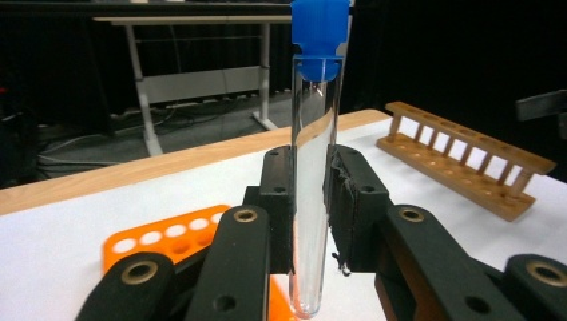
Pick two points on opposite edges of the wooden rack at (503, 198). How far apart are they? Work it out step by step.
Physical size ≈ 9.0 cm
Edge pixels: (450, 187), (473, 130)
Size in pixels = sqrt((473 - 450)^2 + (187 - 130)^2) = 61 px
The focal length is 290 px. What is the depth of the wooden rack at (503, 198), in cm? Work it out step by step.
Distance = focal length * physical size / size in pixels = 290 * 9.0 / 61 = 42.8 cm
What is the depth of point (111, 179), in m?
0.450
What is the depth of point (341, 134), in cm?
58.8
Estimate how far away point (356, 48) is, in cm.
150.6
